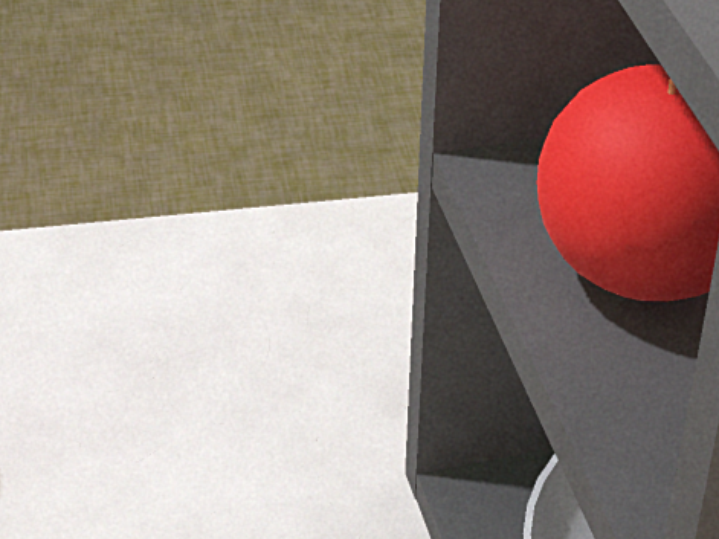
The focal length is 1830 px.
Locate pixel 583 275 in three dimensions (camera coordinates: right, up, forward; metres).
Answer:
(0.077, -0.002, 0.627)

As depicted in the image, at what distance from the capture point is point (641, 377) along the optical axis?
612 mm

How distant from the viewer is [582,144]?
60.3cm

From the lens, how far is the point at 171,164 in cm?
236.5

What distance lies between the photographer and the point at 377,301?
93.6cm

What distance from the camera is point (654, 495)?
0.57 metres

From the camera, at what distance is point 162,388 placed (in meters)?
0.89

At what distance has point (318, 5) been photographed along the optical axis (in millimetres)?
2656

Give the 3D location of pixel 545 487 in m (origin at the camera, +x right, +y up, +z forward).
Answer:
(0.077, -0.090, 0.755)

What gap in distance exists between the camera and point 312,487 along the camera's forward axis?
83.8 cm

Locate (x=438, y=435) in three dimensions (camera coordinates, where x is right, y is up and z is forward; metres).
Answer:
(0.035, -0.074, 0.810)

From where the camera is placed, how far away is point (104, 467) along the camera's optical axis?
0.85 metres
